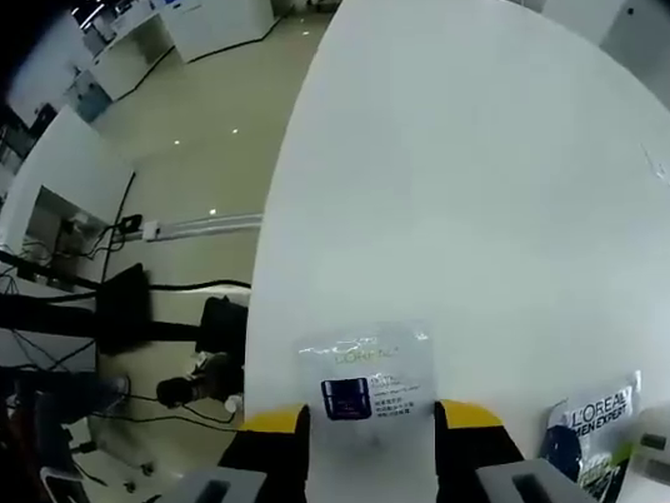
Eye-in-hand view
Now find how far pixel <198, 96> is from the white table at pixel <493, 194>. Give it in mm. 1930 mm
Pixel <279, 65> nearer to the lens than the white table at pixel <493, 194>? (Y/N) N
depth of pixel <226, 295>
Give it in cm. 91.1 cm
